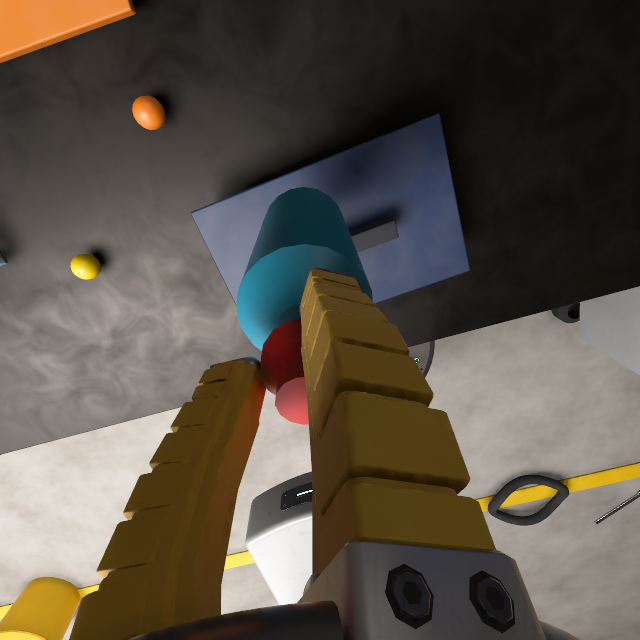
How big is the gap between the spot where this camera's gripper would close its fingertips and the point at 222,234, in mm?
280

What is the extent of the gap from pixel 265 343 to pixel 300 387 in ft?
0.089

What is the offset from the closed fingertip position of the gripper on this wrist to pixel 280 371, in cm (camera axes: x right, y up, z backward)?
(-0.8, -0.1, 1.5)

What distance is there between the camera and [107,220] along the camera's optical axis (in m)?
0.436

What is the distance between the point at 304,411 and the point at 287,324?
0.032 m

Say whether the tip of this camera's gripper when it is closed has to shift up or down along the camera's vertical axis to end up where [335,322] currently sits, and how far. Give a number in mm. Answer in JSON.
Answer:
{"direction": "up", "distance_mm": 17}

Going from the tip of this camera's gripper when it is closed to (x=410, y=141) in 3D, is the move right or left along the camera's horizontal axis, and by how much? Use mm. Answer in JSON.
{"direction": "right", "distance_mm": 95}

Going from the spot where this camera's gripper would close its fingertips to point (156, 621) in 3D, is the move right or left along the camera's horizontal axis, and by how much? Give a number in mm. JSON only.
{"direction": "left", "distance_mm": 25}

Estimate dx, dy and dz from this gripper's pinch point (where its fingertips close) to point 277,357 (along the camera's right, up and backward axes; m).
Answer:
(-0.009, 0.004, 0.014)

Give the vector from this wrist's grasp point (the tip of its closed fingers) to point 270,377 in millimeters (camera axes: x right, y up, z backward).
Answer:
(-12, -4, 10)

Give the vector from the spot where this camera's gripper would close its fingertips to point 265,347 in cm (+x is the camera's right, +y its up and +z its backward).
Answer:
(-1.5, 0.7, 0.6)

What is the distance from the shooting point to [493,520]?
190.6cm

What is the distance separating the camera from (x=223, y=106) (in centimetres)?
39.2

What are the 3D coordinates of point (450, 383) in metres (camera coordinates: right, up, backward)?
(0.566, -0.275, -1.545)

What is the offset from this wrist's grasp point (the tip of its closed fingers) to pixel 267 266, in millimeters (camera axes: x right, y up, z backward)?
(-18, 41, -21)

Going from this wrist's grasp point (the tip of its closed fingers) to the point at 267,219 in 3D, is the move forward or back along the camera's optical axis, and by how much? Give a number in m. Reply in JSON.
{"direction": "forward", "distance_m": 0.097}

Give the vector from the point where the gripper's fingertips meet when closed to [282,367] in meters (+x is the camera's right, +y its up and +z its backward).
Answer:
(-0.007, 0.000, 0.016)

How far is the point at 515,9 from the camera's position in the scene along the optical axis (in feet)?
1.204

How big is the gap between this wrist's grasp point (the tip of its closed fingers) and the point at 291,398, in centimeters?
2.2

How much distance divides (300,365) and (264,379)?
2.0 cm
